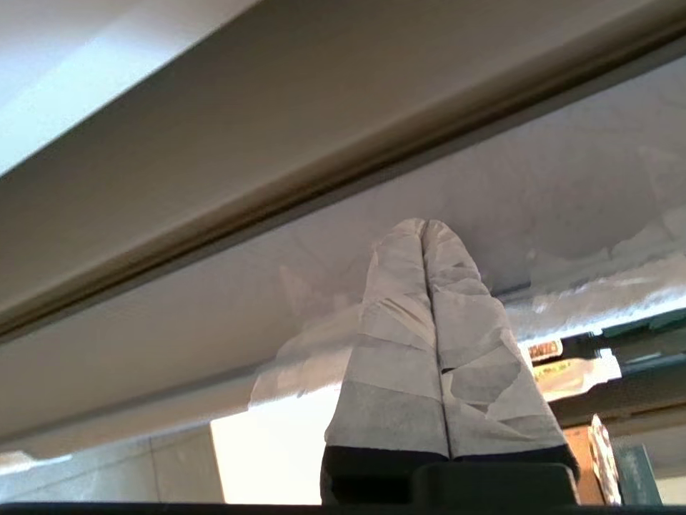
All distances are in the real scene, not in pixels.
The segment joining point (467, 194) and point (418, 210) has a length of 1.8 cm.
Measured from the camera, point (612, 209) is 14.0 cm away.
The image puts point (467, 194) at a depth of 15.5 cm.
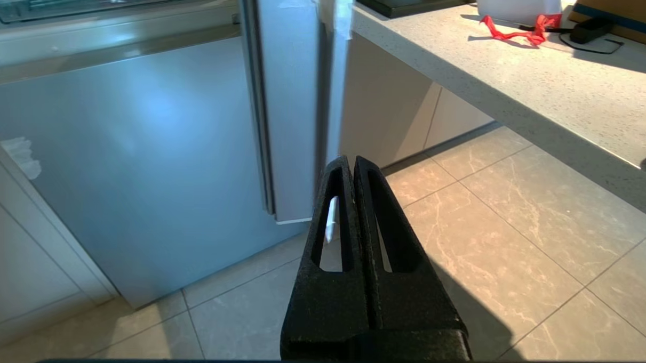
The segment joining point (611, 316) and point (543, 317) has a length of 22.7 cm.
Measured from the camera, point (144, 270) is 98.5 cm away.
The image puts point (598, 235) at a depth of 133.8 cm.
